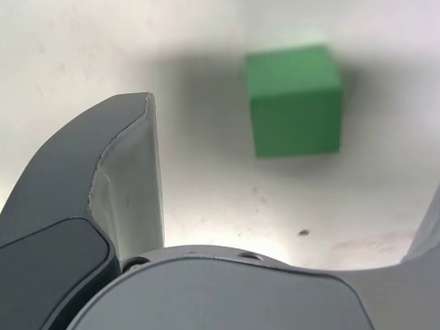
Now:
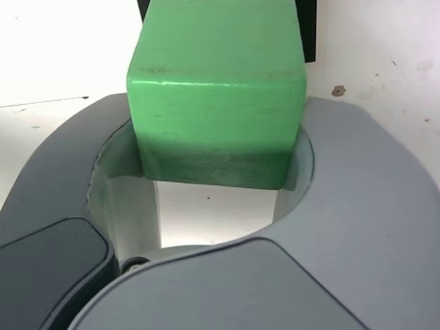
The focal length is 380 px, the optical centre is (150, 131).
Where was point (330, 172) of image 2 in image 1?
moved
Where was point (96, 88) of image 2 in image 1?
out of view
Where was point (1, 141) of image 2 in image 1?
out of view
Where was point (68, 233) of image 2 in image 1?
on the gripper
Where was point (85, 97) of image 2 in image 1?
out of view
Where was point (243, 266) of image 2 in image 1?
on the gripper
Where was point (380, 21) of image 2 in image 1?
out of view
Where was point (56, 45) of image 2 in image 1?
out of view
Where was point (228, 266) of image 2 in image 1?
on the gripper
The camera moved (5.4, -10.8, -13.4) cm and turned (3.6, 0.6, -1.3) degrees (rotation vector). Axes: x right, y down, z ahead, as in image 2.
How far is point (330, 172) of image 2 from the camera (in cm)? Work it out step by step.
Match in image 1: it moved, so can't triangulate
Depth ≈ 7.5 cm
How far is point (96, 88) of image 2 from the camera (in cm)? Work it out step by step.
Match in image 1: out of view, so can't triangulate
Depth ≈ 25.8 cm
